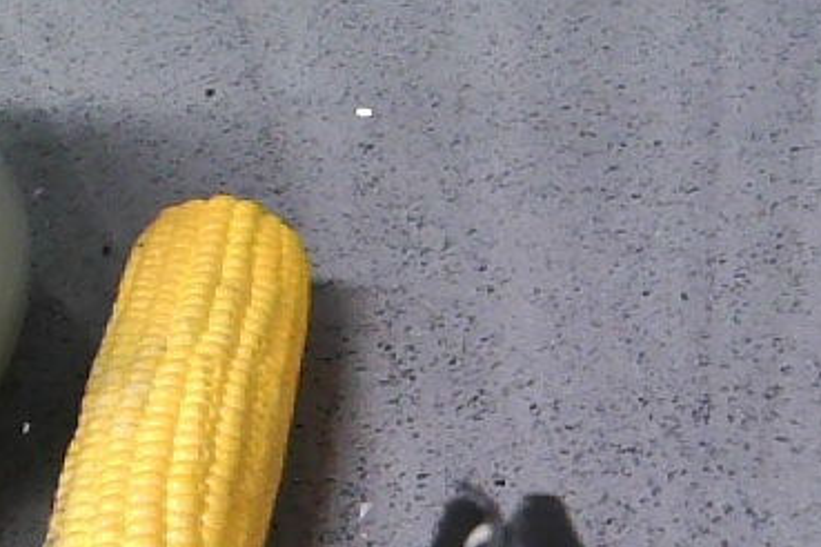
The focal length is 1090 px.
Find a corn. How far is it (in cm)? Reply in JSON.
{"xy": [170, 479], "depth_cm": 23.6}
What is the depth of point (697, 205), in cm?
36.0
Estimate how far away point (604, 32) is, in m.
0.448
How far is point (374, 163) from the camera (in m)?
0.393
